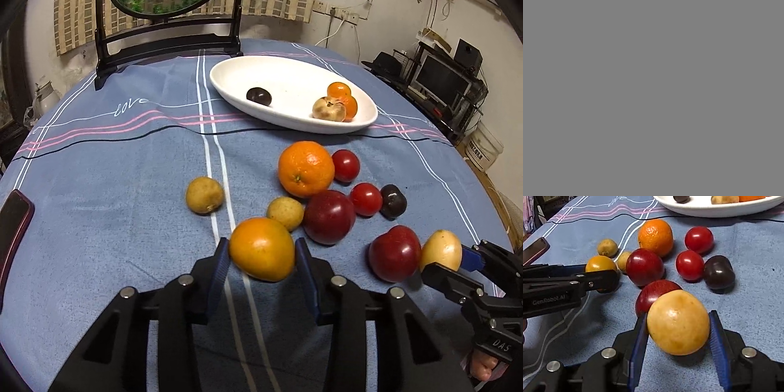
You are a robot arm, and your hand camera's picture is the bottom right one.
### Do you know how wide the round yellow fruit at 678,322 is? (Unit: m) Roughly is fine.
It's about 0.03m across.

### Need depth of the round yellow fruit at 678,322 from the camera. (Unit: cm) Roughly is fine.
I'd estimate 10cm.

